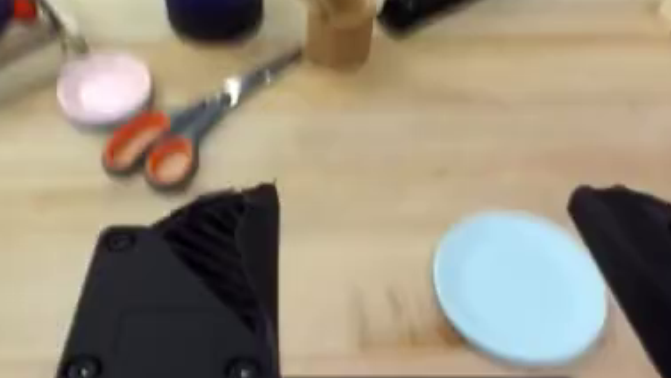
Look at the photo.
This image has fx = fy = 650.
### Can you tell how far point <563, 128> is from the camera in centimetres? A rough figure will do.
56 cm

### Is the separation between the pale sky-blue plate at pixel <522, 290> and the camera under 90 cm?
Yes

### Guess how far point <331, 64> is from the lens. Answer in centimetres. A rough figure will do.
58 cm

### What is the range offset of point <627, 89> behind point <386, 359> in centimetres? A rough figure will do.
16 cm

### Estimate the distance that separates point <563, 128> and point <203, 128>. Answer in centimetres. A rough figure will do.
30 cm

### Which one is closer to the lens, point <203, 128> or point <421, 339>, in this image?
Point <421, 339>

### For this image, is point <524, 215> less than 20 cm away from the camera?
No

